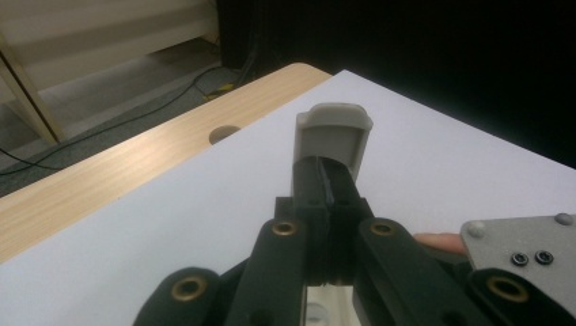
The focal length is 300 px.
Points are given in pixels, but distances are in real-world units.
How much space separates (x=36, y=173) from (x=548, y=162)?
5.154ft

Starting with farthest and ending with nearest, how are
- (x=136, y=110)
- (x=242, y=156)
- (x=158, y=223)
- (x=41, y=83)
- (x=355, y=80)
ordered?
1. (x=136, y=110)
2. (x=41, y=83)
3. (x=355, y=80)
4. (x=242, y=156)
5. (x=158, y=223)

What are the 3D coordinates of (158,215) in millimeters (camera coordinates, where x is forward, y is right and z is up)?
(284, -125, -50)

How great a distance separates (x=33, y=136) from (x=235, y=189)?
148.1 centimetres

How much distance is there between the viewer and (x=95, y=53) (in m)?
1.259

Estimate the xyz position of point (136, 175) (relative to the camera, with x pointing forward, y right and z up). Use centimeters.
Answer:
(34.5, -17.8, -1.5)

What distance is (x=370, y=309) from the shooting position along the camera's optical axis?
0.070m

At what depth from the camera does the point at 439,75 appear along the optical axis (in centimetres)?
71.7

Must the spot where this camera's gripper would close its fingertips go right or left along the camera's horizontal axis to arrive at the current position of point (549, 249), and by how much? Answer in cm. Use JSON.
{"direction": "right", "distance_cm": 7.9}

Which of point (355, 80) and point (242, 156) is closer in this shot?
point (242, 156)

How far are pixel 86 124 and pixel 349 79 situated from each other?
1.395 meters

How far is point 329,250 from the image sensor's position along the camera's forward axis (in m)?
0.081

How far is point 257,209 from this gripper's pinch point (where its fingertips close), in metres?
0.192

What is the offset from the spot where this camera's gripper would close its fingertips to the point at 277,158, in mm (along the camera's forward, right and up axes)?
(237, -22, 13)

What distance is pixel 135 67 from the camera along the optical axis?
5.813ft

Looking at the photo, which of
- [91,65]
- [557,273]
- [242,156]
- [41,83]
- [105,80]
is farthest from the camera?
[105,80]

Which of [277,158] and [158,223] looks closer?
[158,223]

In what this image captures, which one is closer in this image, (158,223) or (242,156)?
(158,223)

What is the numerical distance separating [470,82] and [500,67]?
63mm

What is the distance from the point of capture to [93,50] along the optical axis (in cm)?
124.5

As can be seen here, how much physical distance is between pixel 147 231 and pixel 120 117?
1.397 metres

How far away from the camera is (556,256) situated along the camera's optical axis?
0.097 metres

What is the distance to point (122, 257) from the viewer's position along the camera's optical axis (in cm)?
25.2

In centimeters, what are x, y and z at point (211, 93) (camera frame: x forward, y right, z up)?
(164.9, -43.0, 39.3)

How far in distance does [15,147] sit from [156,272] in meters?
1.472

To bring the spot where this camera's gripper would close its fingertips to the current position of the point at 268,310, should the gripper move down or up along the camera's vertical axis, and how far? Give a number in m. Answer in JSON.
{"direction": "down", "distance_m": 0.018}

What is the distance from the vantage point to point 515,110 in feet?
2.043
